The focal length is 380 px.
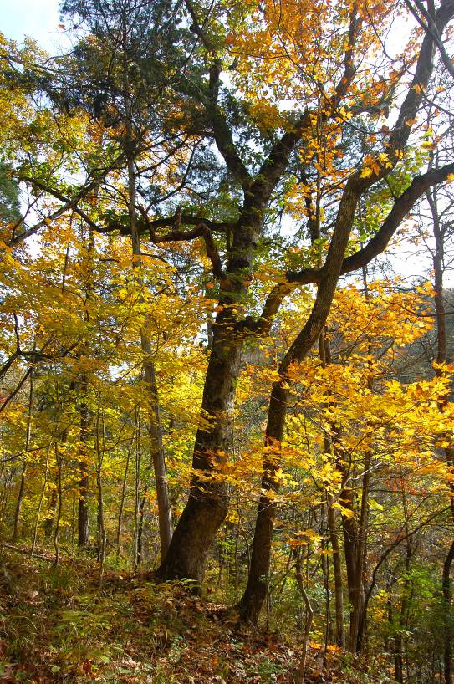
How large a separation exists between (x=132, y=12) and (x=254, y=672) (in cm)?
807

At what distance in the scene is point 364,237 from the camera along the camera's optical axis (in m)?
6.50

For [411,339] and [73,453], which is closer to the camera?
[411,339]

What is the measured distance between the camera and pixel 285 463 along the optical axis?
14.5 feet

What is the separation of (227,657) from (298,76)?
6.62 meters

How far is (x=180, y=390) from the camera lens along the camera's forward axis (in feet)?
26.7

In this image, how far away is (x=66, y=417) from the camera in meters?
6.28

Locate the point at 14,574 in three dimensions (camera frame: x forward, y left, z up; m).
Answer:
(3.89, 2.15, -2.35)

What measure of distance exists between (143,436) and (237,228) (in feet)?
12.1

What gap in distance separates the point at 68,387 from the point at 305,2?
565 centimetres

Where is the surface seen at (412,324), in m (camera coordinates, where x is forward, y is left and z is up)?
(5.73, -2.76, 0.27)

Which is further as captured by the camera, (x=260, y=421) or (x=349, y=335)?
(x=260, y=421)

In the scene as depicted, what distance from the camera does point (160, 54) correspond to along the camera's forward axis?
18.2 ft

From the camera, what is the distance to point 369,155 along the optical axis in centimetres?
439

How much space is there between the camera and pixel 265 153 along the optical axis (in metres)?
6.88

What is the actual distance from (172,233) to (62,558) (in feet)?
17.1

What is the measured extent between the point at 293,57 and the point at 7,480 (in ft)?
29.7

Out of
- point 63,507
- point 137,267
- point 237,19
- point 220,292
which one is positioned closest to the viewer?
point 137,267

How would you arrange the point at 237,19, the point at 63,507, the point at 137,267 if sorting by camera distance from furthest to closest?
the point at 63,507
the point at 237,19
the point at 137,267

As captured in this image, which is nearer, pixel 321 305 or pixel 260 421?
pixel 321 305

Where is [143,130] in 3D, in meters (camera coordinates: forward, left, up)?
(6.05, 1.31, 3.32)

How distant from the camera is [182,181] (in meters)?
7.26

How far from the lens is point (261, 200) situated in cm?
673
